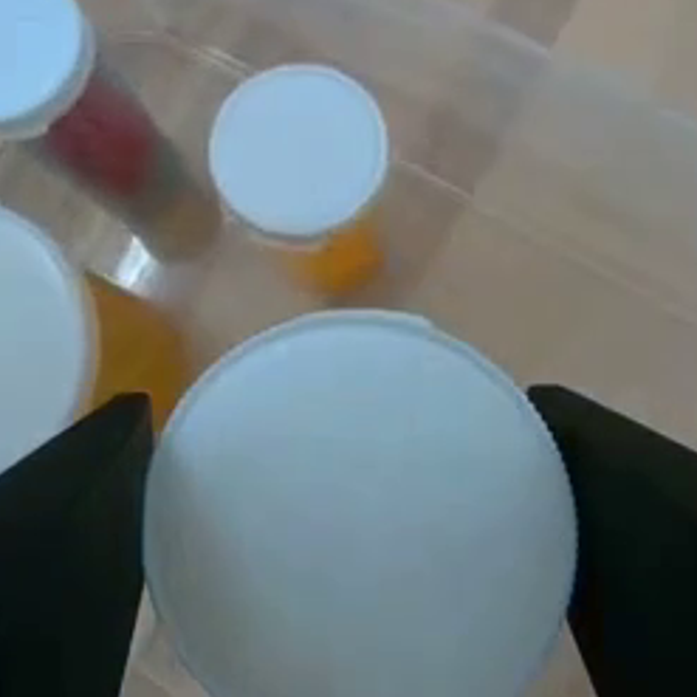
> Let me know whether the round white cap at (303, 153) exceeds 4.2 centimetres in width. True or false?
false
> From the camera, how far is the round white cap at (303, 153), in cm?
13 centimetres
